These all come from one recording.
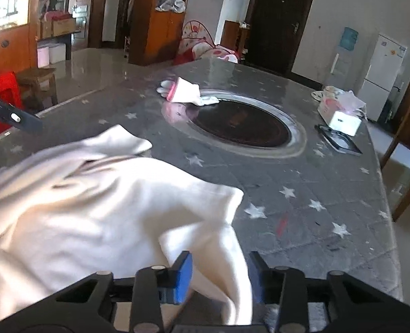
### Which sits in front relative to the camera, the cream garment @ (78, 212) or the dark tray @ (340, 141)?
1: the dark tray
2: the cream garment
2: the cream garment

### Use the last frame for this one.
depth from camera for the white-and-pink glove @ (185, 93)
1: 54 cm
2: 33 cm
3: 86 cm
1: 54 cm

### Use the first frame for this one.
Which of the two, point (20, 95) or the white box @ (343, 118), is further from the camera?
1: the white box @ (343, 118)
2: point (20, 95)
2: point (20, 95)

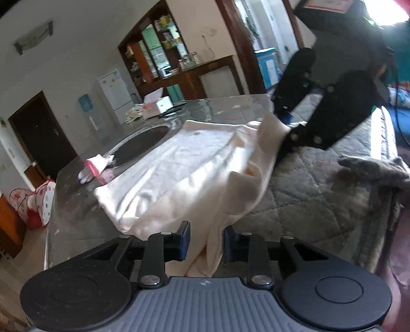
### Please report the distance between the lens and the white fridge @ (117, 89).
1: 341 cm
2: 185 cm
1: 341 cm

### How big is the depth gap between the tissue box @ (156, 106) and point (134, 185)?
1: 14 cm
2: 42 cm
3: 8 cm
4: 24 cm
2: 42 cm

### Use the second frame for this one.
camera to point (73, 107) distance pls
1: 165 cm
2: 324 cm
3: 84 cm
2: 324 cm

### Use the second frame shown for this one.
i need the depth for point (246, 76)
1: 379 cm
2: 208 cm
2: 208 cm

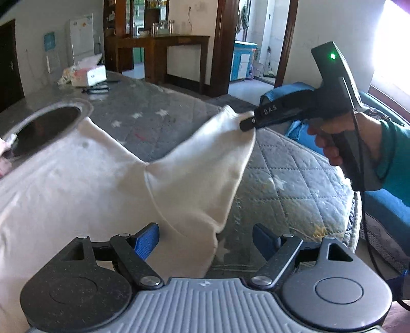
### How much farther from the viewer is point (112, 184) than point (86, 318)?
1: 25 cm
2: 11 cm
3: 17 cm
3: 17 cm

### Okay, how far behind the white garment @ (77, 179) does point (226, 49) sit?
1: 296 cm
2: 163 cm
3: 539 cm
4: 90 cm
2: 163 cm

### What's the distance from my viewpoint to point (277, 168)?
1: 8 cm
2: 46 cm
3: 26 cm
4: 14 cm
3: 26 cm

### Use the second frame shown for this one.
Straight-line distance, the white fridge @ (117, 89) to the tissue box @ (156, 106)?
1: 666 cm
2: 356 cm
2: 356 cm

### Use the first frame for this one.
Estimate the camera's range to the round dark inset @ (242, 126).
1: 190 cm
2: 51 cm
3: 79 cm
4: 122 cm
2: 51 cm

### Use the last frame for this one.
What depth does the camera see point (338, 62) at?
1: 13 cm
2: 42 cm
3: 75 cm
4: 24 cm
1: 13 cm

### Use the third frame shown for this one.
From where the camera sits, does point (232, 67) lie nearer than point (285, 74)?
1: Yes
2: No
2: No

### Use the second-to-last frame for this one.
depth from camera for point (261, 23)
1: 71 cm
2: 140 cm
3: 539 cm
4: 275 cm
4: 275 cm

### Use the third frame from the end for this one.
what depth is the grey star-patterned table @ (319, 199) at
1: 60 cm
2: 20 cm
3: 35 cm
3: 35 cm

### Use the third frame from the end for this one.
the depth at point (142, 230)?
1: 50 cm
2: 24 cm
2: 24 cm

